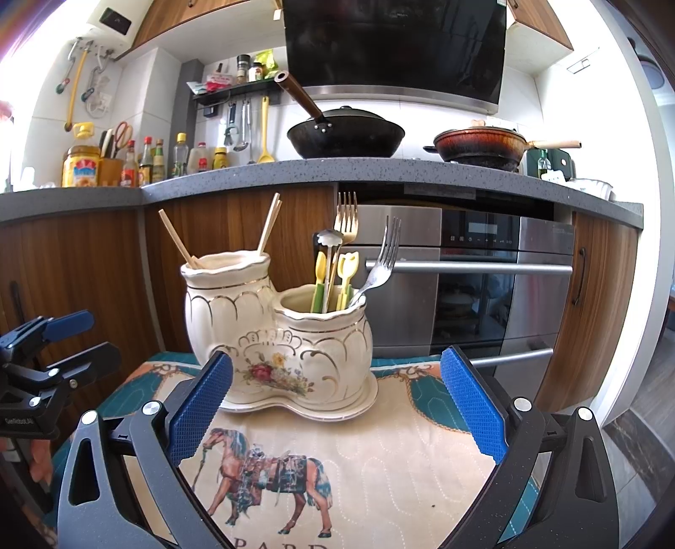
As the crow flies, the grey counter at (295, 171) to the silver fork at (382, 262) is 0.29 m.
The camera is separated from the gold fork at (347, 216) by 0.28 m.
The camera is separated from the flower-topped spoon at (331, 241) by 0.26 m.
Given the red pan at (481, 146) and the grey counter at (295, 171), the farther one from the lens is the red pan.
The real-world distance between the white ceramic double utensil holder at (291, 338) and the red pan at (481, 146) is approximately 0.73 m.
The actual distance between the flower-topped spoon at (331, 241) and the black wok at (346, 135) is close to 0.48 m.
